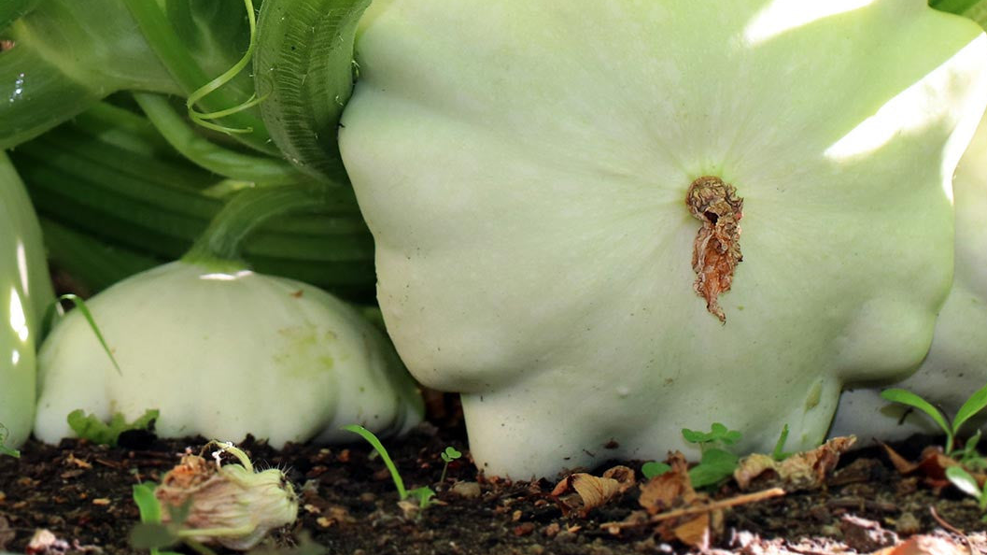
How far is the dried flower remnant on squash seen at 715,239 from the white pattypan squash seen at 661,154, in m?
0.028 m
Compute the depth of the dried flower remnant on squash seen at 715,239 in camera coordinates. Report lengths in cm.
57.3 cm
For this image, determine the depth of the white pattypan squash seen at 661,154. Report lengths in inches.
23.2 in
